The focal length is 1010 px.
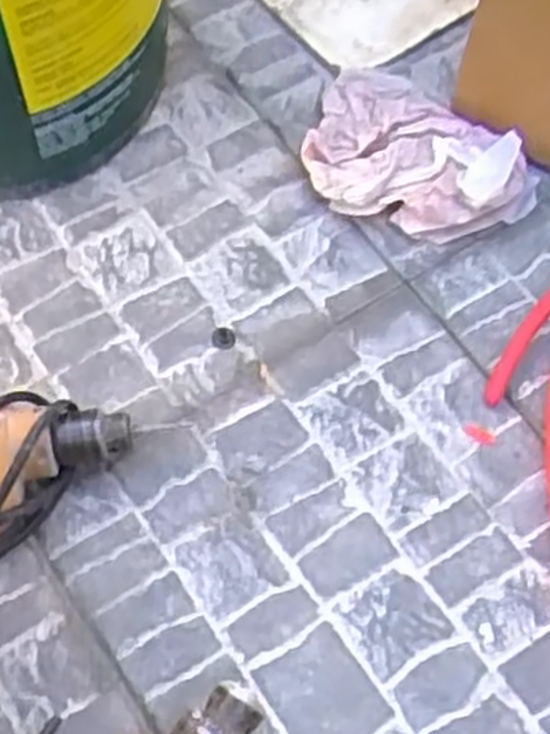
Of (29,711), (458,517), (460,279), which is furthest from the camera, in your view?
(460,279)

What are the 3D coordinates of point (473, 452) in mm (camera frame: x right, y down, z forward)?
(126, 54, 640)

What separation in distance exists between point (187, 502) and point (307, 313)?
0.522 feet

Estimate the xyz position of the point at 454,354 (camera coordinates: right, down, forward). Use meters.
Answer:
(0.119, -0.008, 0.673)

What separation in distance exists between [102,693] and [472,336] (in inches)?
12.96

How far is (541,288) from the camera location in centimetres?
70.3

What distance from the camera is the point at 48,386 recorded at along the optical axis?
65.6 centimetres

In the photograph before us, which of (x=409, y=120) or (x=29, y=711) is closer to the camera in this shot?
(x=29, y=711)

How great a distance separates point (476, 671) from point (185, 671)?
6.59 inches

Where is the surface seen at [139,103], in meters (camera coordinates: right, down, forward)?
(-0.097, -0.187, 0.734)

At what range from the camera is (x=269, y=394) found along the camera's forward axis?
2.157 feet

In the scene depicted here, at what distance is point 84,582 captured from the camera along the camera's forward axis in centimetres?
59.6

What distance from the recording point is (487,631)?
58.4cm

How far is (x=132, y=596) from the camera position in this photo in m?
0.59

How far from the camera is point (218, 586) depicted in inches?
23.51

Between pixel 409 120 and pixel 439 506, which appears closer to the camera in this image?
pixel 439 506

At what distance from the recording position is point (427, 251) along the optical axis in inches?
28.01

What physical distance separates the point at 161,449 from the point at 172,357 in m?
0.07

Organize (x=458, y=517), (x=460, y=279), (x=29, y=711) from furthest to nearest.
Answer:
1. (x=460, y=279)
2. (x=458, y=517)
3. (x=29, y=711)

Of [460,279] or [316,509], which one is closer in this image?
[316,509]

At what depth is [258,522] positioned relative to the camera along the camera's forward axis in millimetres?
617

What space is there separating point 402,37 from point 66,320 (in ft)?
1.15

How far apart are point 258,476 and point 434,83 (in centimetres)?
34.2
